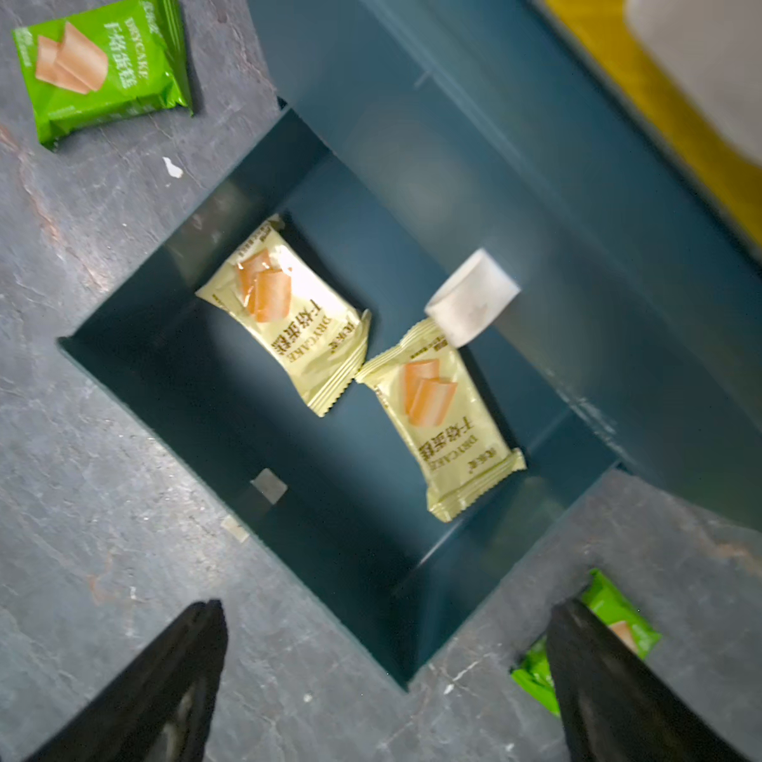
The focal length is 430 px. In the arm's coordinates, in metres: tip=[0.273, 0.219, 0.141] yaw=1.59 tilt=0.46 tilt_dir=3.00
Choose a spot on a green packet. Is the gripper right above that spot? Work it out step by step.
Green packet: pixel (104, 61)
Spot straight below the gripper: (370, 476)
Gap right in the picture ≈ -0.128 m
Gap up in the picture ≈ 0.190 m
Picture right, in the arm's axes = (cos(yaw), sin(yaw)) = (cos(1.59), sin(1.59)) = (-0.019, 1.000)
Picture up, in the arm's axes = (-sin(yaw), cos(yaw)) = (-1.000, -0.019)
Move = gap right · picture right + gap up · picture up = -0.128 · (-0.019, 1.000) + 0.190 · (-1.000, -0.019) = (-0.188, -0.132) m
Target = tip + move = (0.273, 0.219) + (-0.188, -0.132) = (0.085, 0.087) m
Length of the move = √((-0.188)² + (-0.132)²) = 0.230 m
Lined up (within 0.02 m)? 0.230 ≥ 0.02, so no
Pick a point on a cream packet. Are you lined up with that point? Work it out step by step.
Cream packet: pixel (265, 287)
Spot straight below the gripper: (370, 476)
Gap right in the picture ≈ -0.052 m
Gap up in the picture ≈ 0.090 m
Picture right, in the arm's axes = (cos(yaw), sin(yaw)) = (cos(1.59), sin(1.59)) = (-0.019, 1.000)
Picture up, in the arm's axes = (-sin(yaw), cos(yaw)) = (-1.000, -0.019)
Move = gap right · picture right + gap up · picture up = -0.052 · (-0.019, 1.000) + 0.090 · (-1.000, -0.019) = (-0.089, -0.054) m
Target = tip + move = (0.273, 0.219) + (-0.089, -0.054) = (0.184, 0.165) m
Length of the move = √((-0.089)² + (-0.054)²) = 0.104 m
Lined up (within 0.02 m)? 0.104 ≥ 0.02, so no
